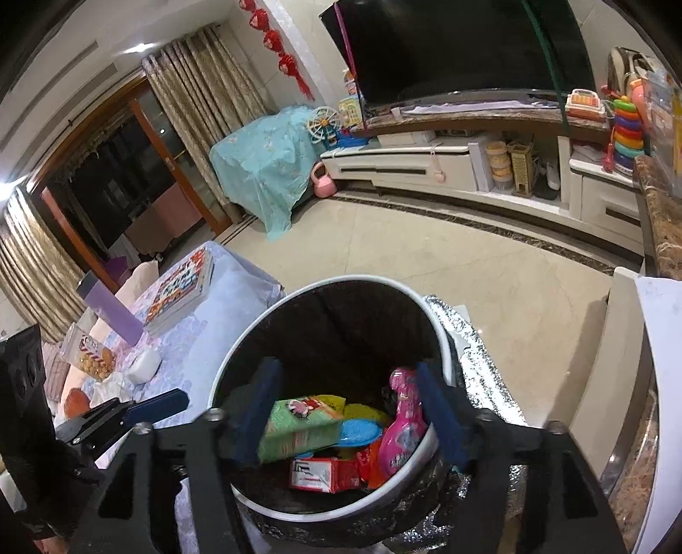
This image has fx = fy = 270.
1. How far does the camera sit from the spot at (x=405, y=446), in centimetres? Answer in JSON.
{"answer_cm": 17.8}
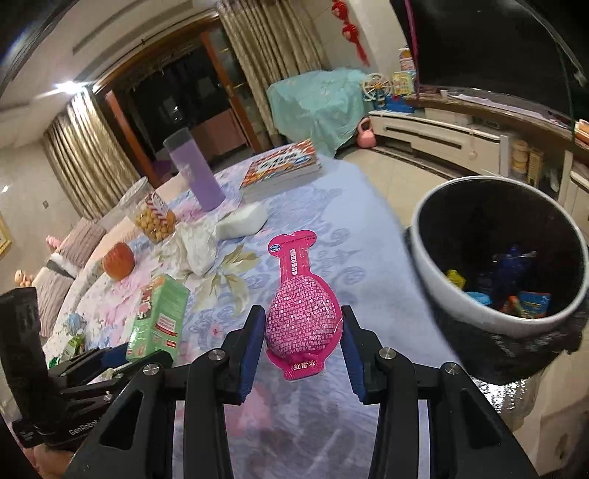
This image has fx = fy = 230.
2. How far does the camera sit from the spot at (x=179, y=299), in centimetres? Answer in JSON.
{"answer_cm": 17.8}
